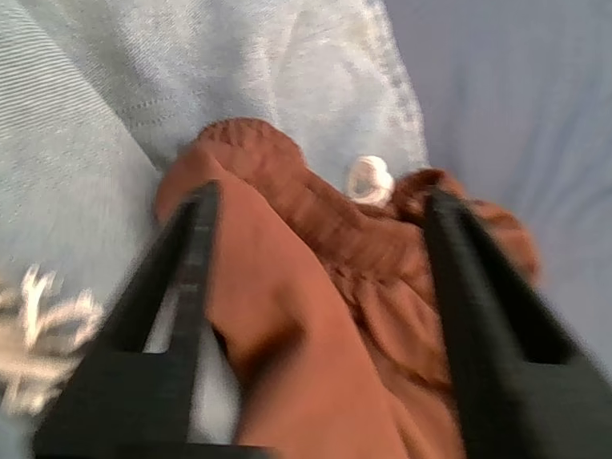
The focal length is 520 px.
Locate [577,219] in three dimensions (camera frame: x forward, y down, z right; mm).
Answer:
(582, -12, 297)

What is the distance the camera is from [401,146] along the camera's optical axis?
0.373m

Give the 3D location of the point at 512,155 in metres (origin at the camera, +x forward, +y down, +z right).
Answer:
(0.502, -0.071, 0.195)

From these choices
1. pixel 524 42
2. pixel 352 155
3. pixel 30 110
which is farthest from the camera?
pixel 524 42

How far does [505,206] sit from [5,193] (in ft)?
1.418

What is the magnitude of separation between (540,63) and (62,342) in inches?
20.70

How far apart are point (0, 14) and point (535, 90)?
505 mm

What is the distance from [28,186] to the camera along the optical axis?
166 millimetres

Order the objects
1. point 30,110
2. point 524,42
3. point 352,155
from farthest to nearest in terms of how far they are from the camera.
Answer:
1. point 524,42
2. point 352,155
3. point 30,110

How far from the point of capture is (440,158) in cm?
42.3

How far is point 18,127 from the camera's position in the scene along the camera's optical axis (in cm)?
16.0

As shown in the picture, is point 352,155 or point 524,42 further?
point 524,42

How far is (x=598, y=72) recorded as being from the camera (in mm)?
639

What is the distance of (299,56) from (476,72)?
21.2cm

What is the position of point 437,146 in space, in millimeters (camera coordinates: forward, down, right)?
(421, -67, 105)

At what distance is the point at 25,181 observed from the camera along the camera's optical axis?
16.5 centimetres

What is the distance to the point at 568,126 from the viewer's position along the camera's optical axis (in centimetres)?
58.1

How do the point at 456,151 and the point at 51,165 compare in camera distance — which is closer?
the point at 51,165

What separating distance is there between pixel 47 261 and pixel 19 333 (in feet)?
0.089

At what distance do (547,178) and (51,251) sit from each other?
0.506m

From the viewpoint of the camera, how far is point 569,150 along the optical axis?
1.908 feet

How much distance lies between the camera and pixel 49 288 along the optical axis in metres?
0.173

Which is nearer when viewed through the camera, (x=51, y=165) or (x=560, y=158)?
(x=51, y=165)
